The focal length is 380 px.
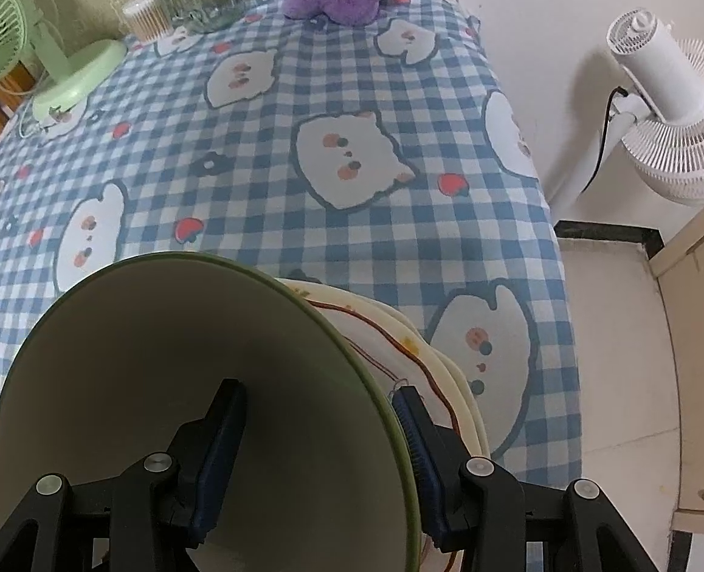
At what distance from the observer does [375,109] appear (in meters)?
0.290

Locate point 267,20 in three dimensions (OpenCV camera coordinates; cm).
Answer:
(-9.6, -33.3, 37.2)

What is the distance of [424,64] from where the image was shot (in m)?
0.310

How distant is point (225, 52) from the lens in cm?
35.0

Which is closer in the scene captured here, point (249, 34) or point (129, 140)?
point (129, 140)

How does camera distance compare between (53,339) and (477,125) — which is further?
(477,125)

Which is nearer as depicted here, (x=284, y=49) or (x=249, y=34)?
(x=284, y=49)

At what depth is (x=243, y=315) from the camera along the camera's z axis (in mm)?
98

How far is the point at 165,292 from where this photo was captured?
98 mm

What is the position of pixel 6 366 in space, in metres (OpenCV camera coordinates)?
(-0.297, 0.068, 0.215)

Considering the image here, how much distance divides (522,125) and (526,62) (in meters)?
0.156

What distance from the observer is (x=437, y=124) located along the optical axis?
0.916 ft

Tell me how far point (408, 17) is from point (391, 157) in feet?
0.782

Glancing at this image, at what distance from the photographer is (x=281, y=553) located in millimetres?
98

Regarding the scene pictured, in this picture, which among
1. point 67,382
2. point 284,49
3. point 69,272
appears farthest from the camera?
point 284,49

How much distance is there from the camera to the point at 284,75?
31.4 cm

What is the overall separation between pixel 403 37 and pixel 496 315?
304 mm

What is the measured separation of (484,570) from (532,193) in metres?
0.257

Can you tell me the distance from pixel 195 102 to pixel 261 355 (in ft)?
1.048

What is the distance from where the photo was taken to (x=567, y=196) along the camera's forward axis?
59.1 cm

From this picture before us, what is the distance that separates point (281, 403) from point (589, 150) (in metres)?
0.614

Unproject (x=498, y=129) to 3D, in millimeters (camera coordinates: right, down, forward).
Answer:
(122, -127, 272)

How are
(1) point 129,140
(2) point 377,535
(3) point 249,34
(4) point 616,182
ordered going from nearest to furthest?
1. (2) point 377,535
2. (1) point 129,140
3. (3) point 249,34
4. (4) point 616,182
